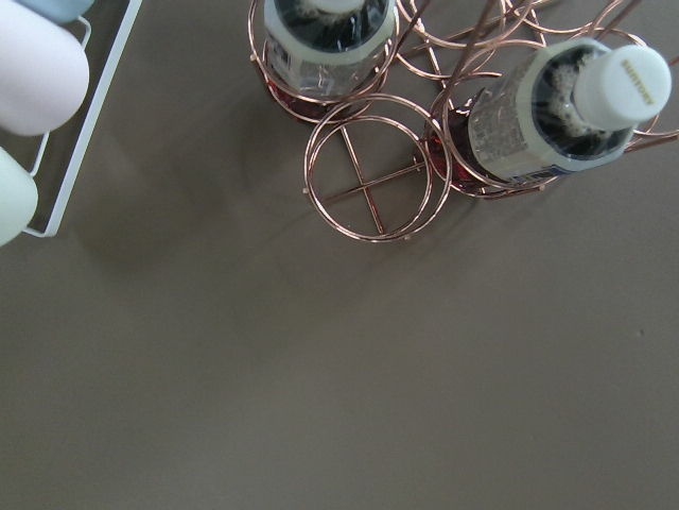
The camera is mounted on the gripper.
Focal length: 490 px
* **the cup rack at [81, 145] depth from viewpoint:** 39.7 cm
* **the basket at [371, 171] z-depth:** 40.7 cm
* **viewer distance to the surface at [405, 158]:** 40.6 cm
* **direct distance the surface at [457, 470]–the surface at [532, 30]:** 36.9 cm
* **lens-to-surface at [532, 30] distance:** 40.6 cm
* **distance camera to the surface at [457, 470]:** 41.2 cm
